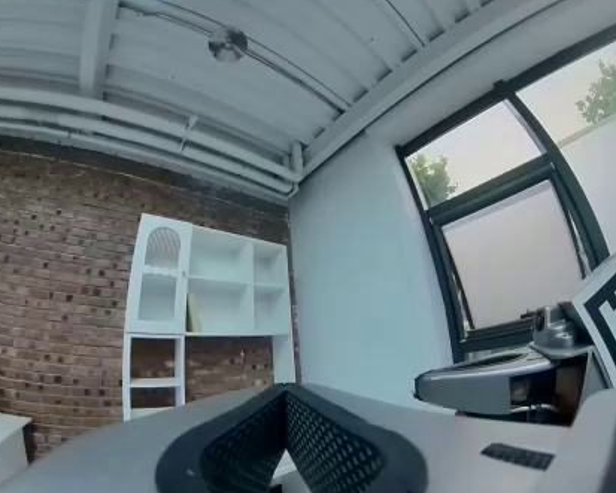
Estimate how far from the lens the book at 191,313 is. Tell me briefly. -> Estimated at 1.11 metres.
Depth of the spot at pixel 111,224 from the viewer? Tell me briefly. -> It's roughly 1.19 metres from the lens.
With the spot at pixel 478,216 as zero, what's the depth of the spot at pixel 243,182? Tell me briefly. -> I'd say 0.56 metres.
In three-dimensional space, how far apart are the book at 191,313 and the spot at pixel 243,182? Tell me briefly. -> Roughly 1.22 metres.
From the camera's viewpoint, is the spot at pixel 475,234 closer in than the spot at pixel 357,201? -> yes
Compared with the spot at pixel 472,148, is the spot at pixel 112,237 closer to the camera? -> yes
